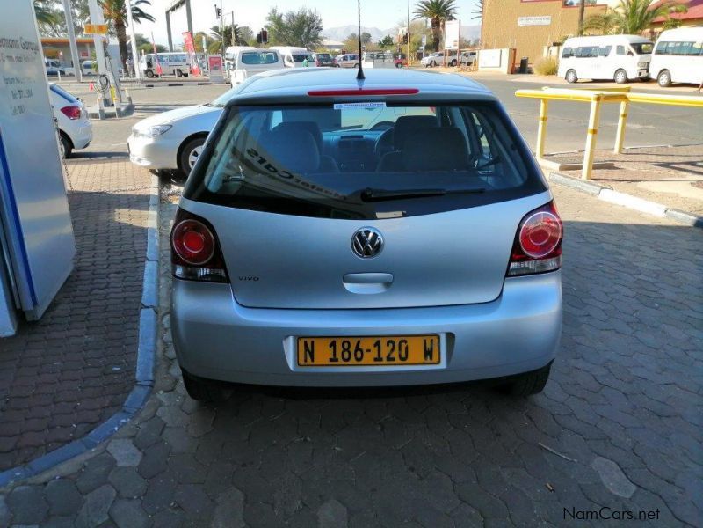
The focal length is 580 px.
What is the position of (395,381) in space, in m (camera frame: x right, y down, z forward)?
(0.19, 0.50, 2.46)

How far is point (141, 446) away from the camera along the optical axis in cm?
283

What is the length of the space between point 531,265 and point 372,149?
0.97 meters

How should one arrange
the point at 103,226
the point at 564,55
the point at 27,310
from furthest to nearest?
the point at 564,55, the point at 103,226, the point at 27,310

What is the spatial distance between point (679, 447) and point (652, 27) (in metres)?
42.6

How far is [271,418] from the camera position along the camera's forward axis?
9.99ft

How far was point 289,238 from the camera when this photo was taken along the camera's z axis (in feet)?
7.89

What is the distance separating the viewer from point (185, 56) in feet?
155

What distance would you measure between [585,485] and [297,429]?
4.49 feet

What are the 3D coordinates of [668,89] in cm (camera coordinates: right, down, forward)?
(1385, -763, 2539)

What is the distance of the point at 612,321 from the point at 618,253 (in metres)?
1.66

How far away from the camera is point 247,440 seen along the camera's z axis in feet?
9.39

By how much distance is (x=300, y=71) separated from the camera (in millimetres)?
3721

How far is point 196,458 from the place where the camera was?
2736 millimetres

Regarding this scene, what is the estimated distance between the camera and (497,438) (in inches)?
112

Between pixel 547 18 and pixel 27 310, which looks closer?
pixel 27 310

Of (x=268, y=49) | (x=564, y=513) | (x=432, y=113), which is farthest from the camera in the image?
(x=268, y=49)

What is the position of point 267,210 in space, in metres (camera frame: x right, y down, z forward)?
(-0.35, -0.22, 2.43)

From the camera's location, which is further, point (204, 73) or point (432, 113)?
point (204, 73)

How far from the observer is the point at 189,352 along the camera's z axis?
2549 mm

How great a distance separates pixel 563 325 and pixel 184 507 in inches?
109

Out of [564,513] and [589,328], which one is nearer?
[564,513]

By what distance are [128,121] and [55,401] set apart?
15940 mm
